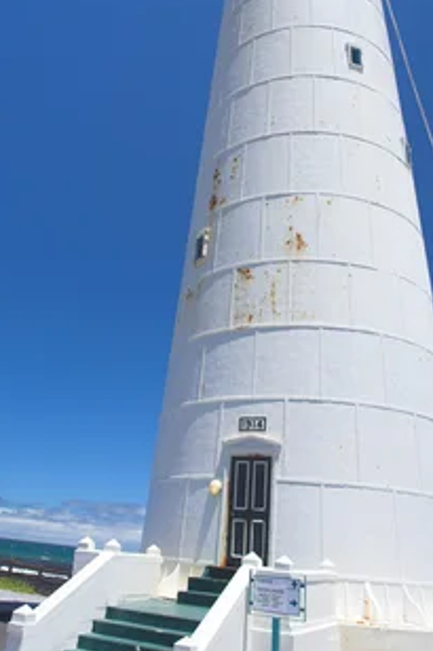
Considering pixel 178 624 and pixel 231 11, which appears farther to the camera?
pixel 231 11

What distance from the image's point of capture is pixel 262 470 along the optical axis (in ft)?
34.5

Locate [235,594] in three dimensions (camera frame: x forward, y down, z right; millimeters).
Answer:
(8346, 2957, 190)

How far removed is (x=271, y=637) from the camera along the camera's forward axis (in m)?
8.35

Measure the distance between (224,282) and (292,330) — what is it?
1542 millimetres

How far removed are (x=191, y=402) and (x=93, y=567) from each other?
297cm

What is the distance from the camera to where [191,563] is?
10.7m

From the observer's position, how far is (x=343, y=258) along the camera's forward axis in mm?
11407

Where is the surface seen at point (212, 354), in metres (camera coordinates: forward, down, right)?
(11.53, 0.43, -0.08)

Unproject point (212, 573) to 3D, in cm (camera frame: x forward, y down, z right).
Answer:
(1035, 340, -8)

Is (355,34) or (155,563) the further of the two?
(355,34)

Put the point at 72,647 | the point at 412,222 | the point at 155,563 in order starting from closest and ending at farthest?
the point at 72,647, the point at 155,563, the point at 412,222

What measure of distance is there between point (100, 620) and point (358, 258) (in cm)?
638

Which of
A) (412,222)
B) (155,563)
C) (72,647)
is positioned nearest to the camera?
(72,647)

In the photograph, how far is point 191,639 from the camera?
24.4 feet

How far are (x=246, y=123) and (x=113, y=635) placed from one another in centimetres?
844

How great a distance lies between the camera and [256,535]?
1041 cm

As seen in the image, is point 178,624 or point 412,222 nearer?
point 178,624

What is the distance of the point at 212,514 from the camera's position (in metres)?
10.7

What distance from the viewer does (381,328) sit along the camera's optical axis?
11.2 m

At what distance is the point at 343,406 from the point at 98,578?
408cm

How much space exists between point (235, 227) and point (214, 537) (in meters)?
4.93

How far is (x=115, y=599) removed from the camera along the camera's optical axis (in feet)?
32.2
